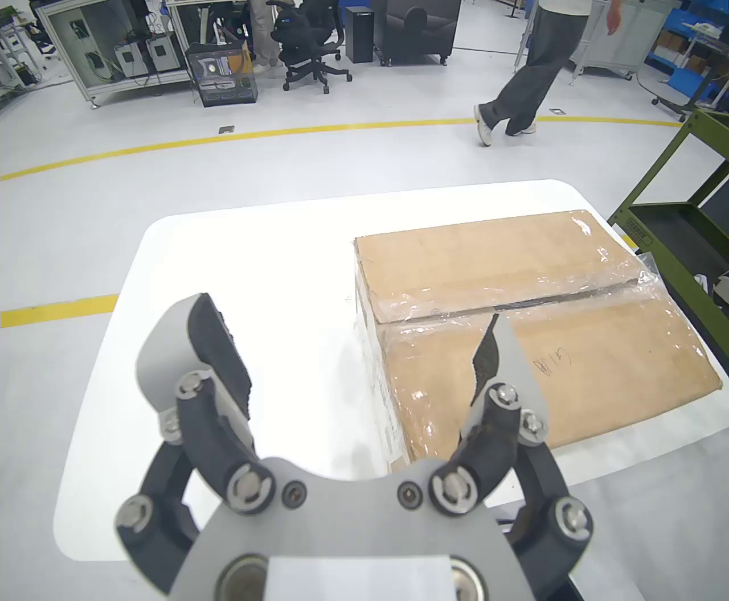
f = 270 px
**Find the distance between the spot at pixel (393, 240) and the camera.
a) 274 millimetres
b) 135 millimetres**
a)

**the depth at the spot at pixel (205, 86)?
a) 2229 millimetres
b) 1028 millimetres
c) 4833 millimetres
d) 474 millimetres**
a)

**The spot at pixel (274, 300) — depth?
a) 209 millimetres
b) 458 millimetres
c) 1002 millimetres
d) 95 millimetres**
b)

